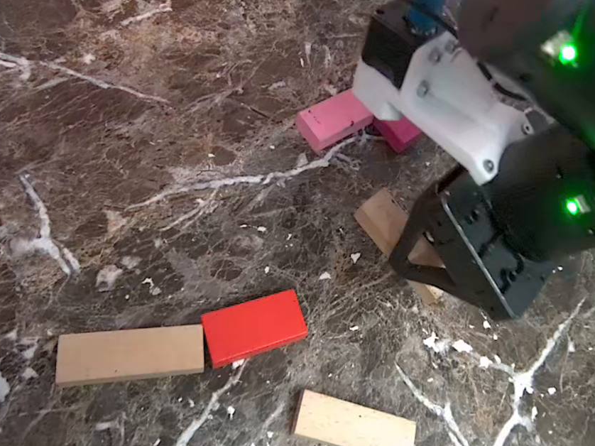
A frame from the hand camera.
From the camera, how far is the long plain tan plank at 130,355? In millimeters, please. About 269mm.
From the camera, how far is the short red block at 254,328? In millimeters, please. About 295mm.
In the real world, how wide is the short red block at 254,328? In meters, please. About 0.031m.
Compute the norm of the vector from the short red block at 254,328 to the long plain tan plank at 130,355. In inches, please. About 2.7in.
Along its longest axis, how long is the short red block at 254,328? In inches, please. About 2.4in.
